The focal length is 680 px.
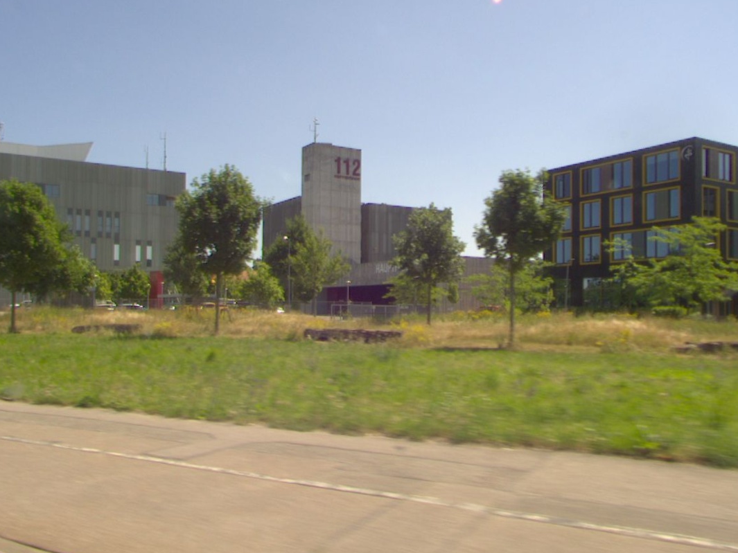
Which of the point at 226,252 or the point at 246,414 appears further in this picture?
the point at 226,252

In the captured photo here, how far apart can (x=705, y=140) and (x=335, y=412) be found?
207ft

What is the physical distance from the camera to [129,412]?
340 inches

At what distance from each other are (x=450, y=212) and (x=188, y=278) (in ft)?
89.9

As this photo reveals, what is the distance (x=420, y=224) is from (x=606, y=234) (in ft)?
123

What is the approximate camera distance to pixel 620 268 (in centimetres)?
5802

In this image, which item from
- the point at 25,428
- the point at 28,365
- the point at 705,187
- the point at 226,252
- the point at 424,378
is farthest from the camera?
the point at 705,187

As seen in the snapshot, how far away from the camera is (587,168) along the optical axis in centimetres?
7068

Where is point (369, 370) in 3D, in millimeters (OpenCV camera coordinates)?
(11, 1714, 12790)

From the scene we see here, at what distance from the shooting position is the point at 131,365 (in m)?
14.1

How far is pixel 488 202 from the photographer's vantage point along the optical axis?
71.2 feet

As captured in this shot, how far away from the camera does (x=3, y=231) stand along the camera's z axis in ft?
102

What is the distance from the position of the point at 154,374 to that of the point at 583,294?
6472 centimetres

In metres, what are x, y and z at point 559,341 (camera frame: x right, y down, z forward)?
(6.82, 2.24, 24.43)

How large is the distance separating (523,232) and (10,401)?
51.8 ft

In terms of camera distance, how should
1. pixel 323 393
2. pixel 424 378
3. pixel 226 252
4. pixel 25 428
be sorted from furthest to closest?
pixel 226 252, pixel 424 378, pixel 323 393, pixel 25 428

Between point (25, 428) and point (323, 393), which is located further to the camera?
point (323, 393)

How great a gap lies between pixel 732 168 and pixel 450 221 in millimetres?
39118

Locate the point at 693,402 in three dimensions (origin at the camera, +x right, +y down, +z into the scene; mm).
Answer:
(4241, 1585, 8926)

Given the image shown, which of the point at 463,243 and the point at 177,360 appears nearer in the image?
the point at 177,360

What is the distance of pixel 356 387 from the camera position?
977 centimetres

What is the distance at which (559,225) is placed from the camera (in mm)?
21389

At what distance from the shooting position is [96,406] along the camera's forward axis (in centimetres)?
908
